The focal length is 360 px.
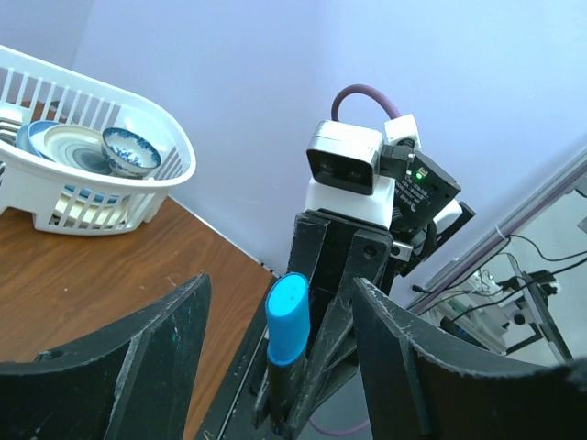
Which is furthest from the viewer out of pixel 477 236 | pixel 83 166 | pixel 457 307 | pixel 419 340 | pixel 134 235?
pixel 457 307

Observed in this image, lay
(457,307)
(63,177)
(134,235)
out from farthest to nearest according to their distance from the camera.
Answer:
(457,307) > (134,235) > (63,177)

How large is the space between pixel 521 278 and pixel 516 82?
0.447 meters

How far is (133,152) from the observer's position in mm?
750

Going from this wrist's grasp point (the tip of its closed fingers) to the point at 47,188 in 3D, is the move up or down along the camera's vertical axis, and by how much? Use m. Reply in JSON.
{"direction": "up", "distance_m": 0.076}

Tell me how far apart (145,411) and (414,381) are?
0.061 m

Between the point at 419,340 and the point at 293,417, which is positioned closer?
the point at 419,340

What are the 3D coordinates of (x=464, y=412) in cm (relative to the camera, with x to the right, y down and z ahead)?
(2.5, 2.8, 5.3)

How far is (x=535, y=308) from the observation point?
70.0 cm

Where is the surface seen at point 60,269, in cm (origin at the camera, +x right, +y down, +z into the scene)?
(-37.9, 7.3, 56.3)

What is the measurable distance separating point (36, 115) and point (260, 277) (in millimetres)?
587

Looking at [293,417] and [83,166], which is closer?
[293,417]

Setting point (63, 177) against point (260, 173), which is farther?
point (260, 173)

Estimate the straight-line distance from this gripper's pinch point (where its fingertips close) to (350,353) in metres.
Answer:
0.105

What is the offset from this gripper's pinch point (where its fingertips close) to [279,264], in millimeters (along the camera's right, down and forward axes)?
(-46, 87, 814)

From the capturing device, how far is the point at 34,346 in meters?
0.461

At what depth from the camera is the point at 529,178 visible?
743 millimetres

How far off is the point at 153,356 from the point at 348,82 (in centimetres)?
75.2

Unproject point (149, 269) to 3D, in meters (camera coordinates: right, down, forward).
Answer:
(-0.284, 0.087, 0.674)

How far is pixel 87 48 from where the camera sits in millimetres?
842

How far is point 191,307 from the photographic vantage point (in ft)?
0.387

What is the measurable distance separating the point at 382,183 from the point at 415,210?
6.8 centimetres

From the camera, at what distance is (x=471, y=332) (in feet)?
4.545

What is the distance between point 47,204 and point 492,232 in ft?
2.801

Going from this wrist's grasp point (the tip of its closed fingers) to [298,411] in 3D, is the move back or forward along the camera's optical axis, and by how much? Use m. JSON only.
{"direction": "forward", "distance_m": 0.040}

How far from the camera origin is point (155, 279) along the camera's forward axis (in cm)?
66.4

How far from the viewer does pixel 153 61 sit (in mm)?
822
